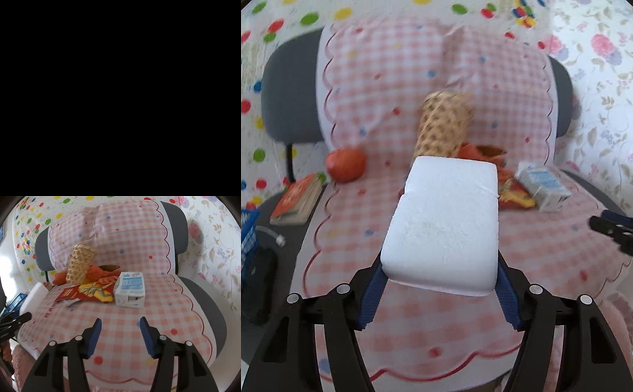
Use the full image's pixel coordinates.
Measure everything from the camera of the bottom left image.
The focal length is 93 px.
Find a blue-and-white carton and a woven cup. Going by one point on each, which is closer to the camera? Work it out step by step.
Blue-and-white carton: at (129, 290), depth: about 20.8 cm
Woven cup: at (79, 265), depth: about 26.9 cm
Depths: 20.8 < 26.9
Answer: blue-and-white carton
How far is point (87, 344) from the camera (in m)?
0.072
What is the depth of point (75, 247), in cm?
25.7
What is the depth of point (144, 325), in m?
0.100
